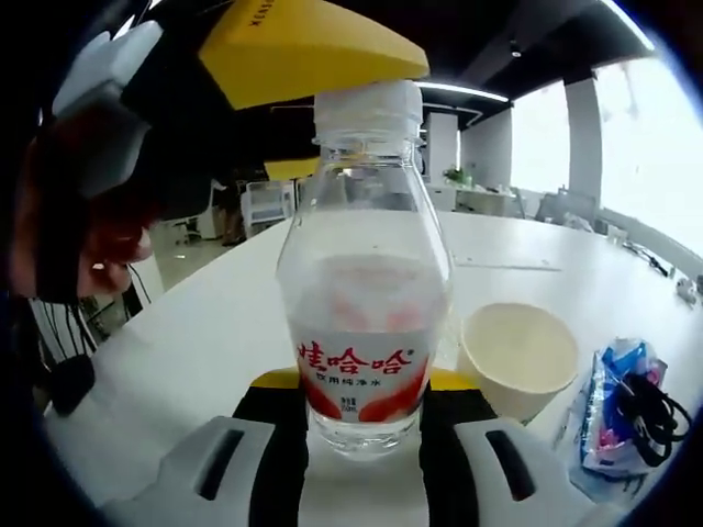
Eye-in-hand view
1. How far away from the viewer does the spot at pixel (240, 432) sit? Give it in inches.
It's roughly 2.0 inches from the lens.
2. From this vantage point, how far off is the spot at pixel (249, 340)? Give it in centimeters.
The depth is 20.5 centimeters.
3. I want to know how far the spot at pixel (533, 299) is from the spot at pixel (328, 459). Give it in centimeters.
The distance is about 31.5 centimeters.
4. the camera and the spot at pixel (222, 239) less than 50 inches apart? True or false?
False.
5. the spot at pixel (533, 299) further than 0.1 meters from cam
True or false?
True.
